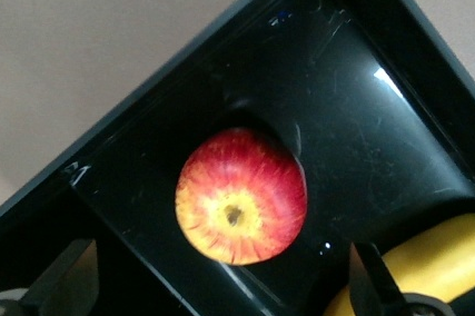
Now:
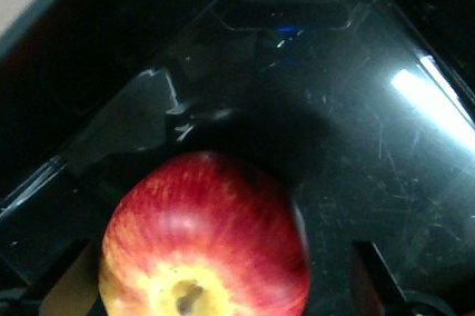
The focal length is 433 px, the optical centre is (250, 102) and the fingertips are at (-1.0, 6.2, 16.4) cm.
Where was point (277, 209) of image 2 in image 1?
[289, 162]
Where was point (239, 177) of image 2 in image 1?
[266, 142]
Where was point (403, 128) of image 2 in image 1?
[370, 115]
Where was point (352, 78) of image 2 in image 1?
[337, 81]
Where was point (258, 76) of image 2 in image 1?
[275, 78]
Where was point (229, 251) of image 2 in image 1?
[261, 185]
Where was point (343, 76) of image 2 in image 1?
[331, 79]
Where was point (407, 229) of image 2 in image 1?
[371, 182]
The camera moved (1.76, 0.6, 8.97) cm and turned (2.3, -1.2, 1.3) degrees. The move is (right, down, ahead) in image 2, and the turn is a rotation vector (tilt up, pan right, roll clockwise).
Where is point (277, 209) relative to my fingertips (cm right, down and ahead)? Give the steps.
Same point in image 1: (289, 162)
Lens distortion: small
With the camera's turn undone = (289, 162) rotated by (-2.3, 1.2, -1.3) degrees = (300, 179)
Shift in y = 179 − 209 = -30 px
Pixels from centre = 179 − 102 = 77 px
Depth = (focal length × move down − pixels from centre × move ahead) ÷ shift = (433 × 0.6 − 77 × 8.97) ÷ (-30) = (259.8 − 690.69) ÷ (-30) = -430.89 ÷ (-30) = 14.4 cm
Right of the camera = (x − centre x) × depth ÷ focal length = (277 − 250) × 14.4 ÷ 433 = 0.9 cm
Down from the camera = (y − centre y) × depth ÷ focal length = (209 − 102) × 14.4 ÷ 433 = 3.6 cm
Offset = (right, down, depth) − fingertips = (0.9, 3.6, 14.4) − (-1.0, 6.2, 16.4) = (1.9, -2.6, -2.0) cm
If I closed now, would that point be between the fingertips? no
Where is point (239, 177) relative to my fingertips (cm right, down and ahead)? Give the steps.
Same point in image 1: (266, 142)
Lens distortion: small
With the camera's turn undone = (266, 142) rotated by (-2.3, 1.2, -1.3) degrees = (276, 159)
Shift in x = 276 − 239 = 37 px
Pixels from centre = 276 − 250 = 26 px
Depth = (focal length × move right − pixels from centre × move ahead) ÷ shift = (433 × 1.76 − 26 × 8.97) ÷ 37 = (762.08 − 233.22) ÷ 37 = 528.86 ÷ 37 = 14.3 cm
Right of the camera = (x − centre x) × depth ÷ focal length = (239 − 250) × 14.3 ÷ 433 = -0.4 cm
Down from the camera = (y − centre y) × depth ÷ focal length = (177 − 102) × 14.3 ÷ 433 = 2.5 cm
Offset = (right, down, depth) − fingertips = (-0.4, 2.5, 14.3) − (-1.0, 6.2, 16.4) = (0.6, -3.7, -2.1) cm
If I closed now, would that point be between the fingertips? no
